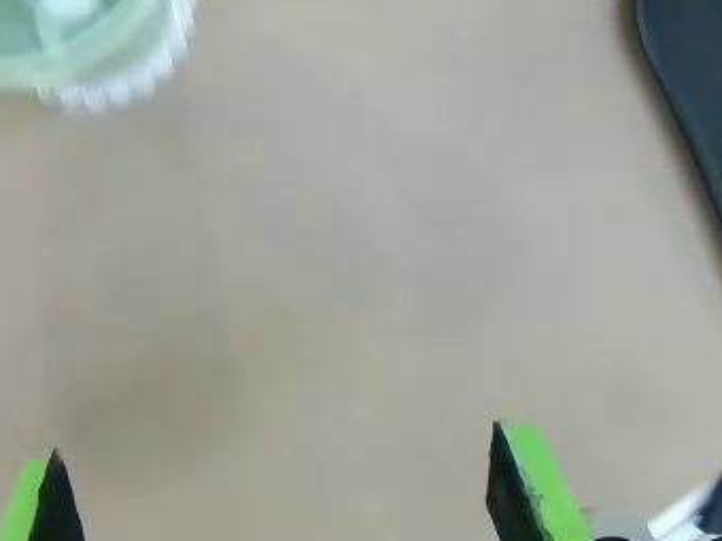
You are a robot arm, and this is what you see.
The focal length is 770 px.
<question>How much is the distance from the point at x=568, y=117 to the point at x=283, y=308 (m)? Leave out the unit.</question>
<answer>0.170</answer>
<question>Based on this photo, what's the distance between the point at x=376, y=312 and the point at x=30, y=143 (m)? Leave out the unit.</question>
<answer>0.182</answer>
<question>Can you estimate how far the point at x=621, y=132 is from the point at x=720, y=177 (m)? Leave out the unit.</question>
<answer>0.069</answer>
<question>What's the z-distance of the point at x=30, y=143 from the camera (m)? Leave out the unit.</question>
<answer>0.327</answer>
